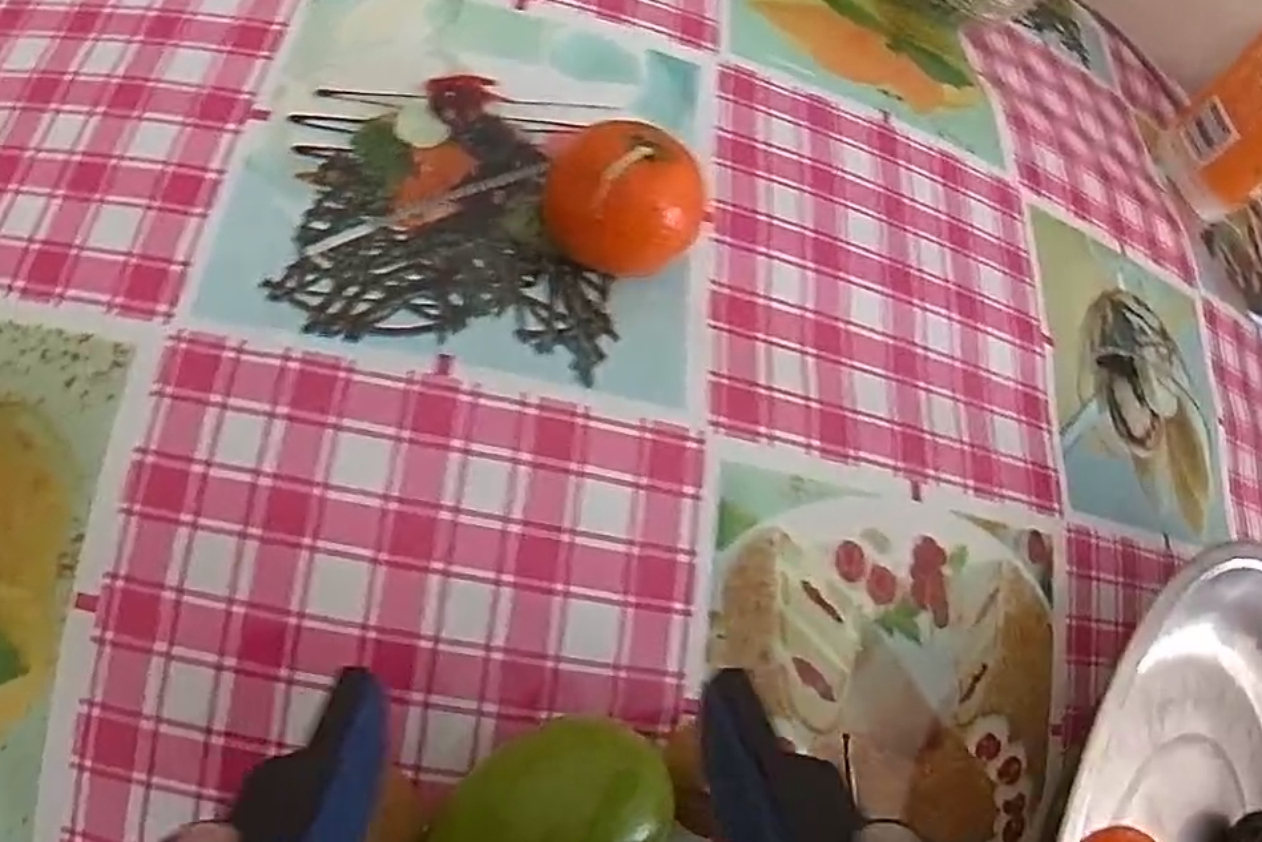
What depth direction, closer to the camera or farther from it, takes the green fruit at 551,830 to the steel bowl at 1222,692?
farther
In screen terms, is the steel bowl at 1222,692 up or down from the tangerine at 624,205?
down
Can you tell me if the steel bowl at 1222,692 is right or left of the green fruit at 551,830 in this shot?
right
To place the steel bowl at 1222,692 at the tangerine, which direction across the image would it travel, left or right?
left
